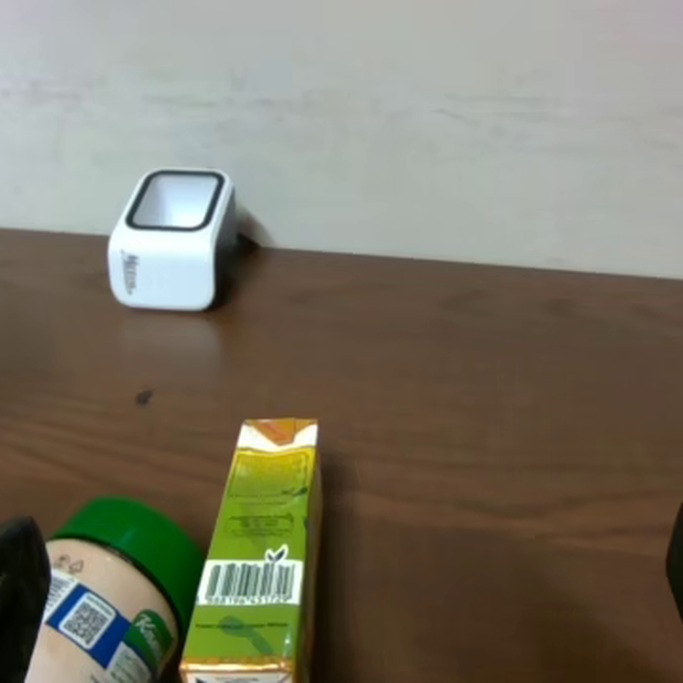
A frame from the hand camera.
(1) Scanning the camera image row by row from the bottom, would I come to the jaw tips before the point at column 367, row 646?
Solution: no
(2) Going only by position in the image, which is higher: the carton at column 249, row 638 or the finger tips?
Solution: the finger tips
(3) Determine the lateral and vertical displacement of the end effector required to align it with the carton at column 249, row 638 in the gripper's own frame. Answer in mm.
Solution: 33mm left and 103mm down
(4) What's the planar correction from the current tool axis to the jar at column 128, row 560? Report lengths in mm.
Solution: 80mm left and 93mm down
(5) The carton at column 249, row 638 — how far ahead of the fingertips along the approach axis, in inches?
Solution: 2.8in
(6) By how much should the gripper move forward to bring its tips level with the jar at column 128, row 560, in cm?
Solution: 9.6cm
